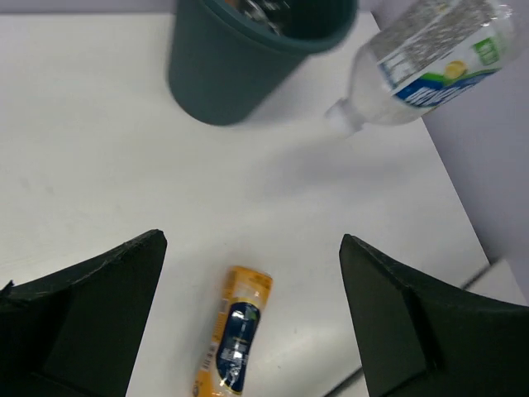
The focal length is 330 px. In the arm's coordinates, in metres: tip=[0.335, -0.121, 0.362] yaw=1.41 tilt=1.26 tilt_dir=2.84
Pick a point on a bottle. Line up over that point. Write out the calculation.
Bottle: at (246, 289)
Spot straight below the gripper: (157, 290)
Error right in the picture ≈ 0.108 m
Error up in the picture ≈ 0.002 m
Picture right, in the arm's axes = (cos(yaw), sin(yaw)) = (cos(1.41), sin(1.41)) = (0.160, 0.987)
Picture up, in the arm's axes = (-sin(yaw), cos(yaw)) = (-0.987, 0.160)
Move = error right * picture right + error up * picture up = 0.108 * (0.160, 0.987) + 0.002 * (-0.987, 0.160) = (0.015, 0.107) m
Goal = tip + move = (0.335, -0.121) + (0.015, 0.107) = (0.350, -0.014) m
Distance to move = sqrt(0.015^2 + 0.107^2) = 0.108 m
Already lined up (within 0.02 m)? 0.108 >= 0.02, so no
